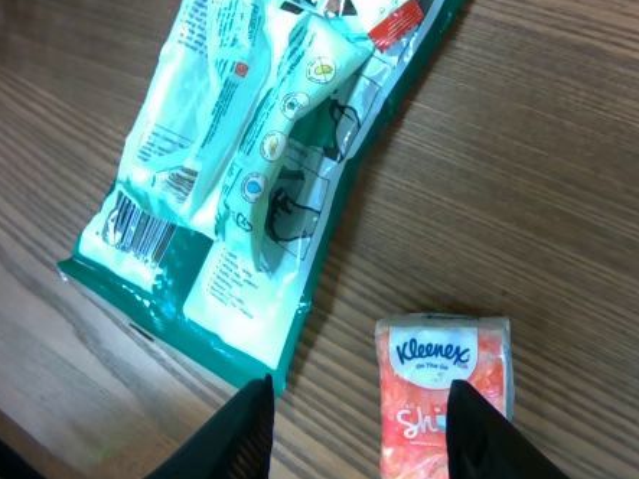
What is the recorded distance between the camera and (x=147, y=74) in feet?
0.895

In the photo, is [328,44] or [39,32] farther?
[39,32]

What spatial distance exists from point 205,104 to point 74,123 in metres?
0.139

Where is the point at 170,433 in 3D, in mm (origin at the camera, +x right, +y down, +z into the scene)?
(-84, 111, 277)

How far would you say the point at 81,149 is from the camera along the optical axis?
295 millimetres

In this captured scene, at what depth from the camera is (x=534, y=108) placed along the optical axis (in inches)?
7.48

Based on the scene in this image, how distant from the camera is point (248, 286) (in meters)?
0.233

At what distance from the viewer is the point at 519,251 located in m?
0.195

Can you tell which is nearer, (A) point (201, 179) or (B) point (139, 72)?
(A) point (201, 179)

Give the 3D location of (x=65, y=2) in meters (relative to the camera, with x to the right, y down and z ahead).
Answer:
(-0.155, -0.146, 0.296)

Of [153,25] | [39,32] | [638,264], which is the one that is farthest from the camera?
[39,32]

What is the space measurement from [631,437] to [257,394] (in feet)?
0.577

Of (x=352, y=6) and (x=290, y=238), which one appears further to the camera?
(x=290, y=238)

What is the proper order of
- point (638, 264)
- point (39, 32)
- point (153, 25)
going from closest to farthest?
1. point (638, 264)
2. point (153, 25)
3. point (39, 32)

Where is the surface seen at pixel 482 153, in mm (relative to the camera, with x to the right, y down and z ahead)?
(72, -38, 200)

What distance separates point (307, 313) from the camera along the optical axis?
9.34 inches

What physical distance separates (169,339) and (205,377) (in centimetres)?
3.2

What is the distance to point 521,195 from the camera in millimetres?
194

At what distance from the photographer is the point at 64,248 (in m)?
0.305

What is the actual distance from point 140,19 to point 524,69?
0.699 feet

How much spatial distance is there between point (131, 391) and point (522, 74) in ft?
0.892

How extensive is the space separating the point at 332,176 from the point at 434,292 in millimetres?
70

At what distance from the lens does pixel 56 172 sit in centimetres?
30.4
